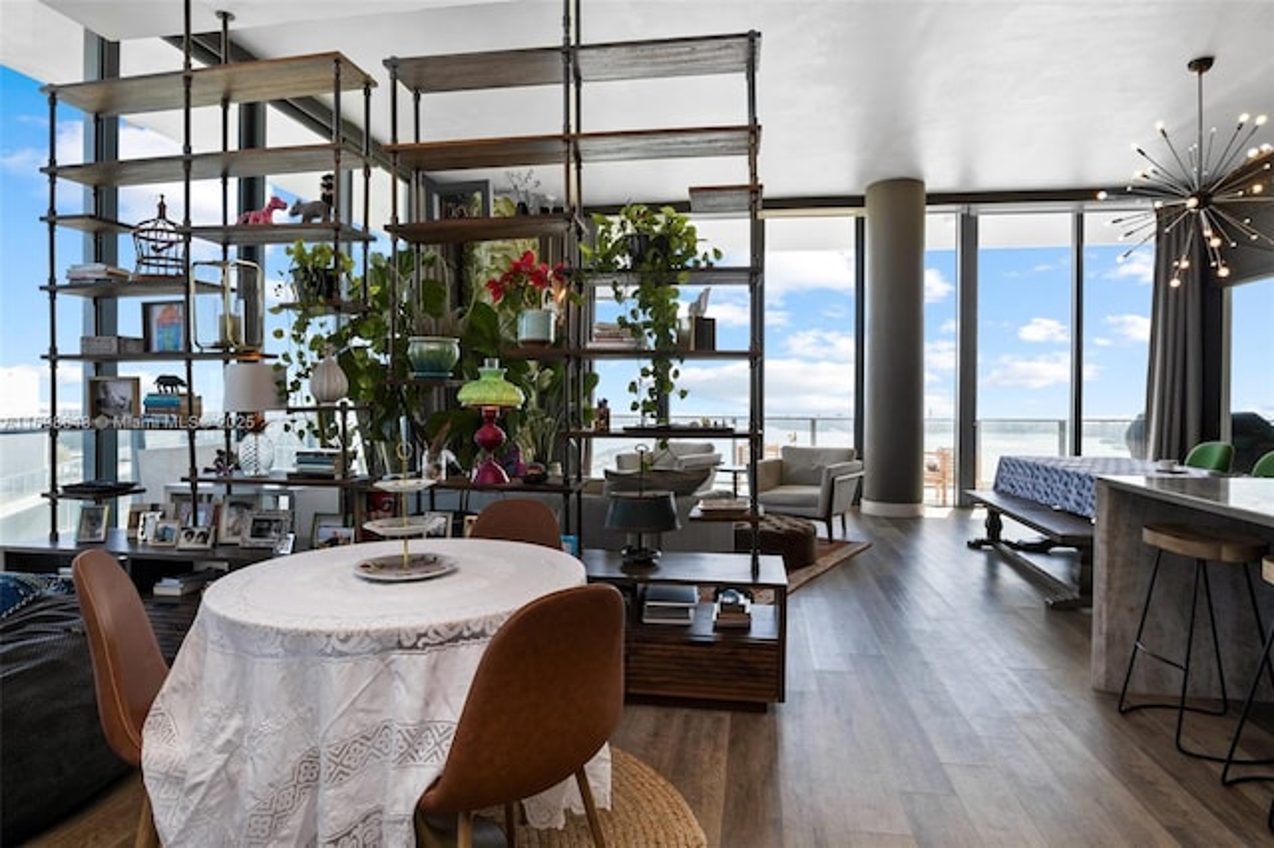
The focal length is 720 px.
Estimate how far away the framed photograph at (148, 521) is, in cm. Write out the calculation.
Edge pixels: (156, 504), (141, 542)
Actual size ≈ 19.6 cm
Size in the image = √((156 − 141)² + (542 − 504)²) = 41 px
Depth = focal length × actual size ÷ size in the image = 720 × 19.6 ÷ 41 = 344.2 cm
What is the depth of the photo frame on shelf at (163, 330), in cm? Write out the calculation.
Edge pixels: (163, 301), (163, 353)
Actual size ≈ 25.0 cm
Size in the image = 353 − 301 = 52 px
Depth = focal length × actual size ÷ size in the image = 720 × 25.0 ÷ 52 = 346.2 cm
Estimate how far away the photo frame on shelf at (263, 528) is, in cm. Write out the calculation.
Edge pixels: (243, 528), (290, 528)
Actual size ≈ 22.1 cm
Size in the image = 290 − 243 = 47 px
Depth = focal length × actual size ÷ size in the image = 720 × 22.1 ÷ 47 = 338.6 cm
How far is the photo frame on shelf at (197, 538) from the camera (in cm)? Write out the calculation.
Edge pixels: (178, 538), (214, 538)
Actual size ≈ 16.7 cm
Size in the image = 214 − 178 = 36 px
Depth = focal length × actual size ÷ size in the image = 720 × 16.7 ÷ 36 = 334.0 cm
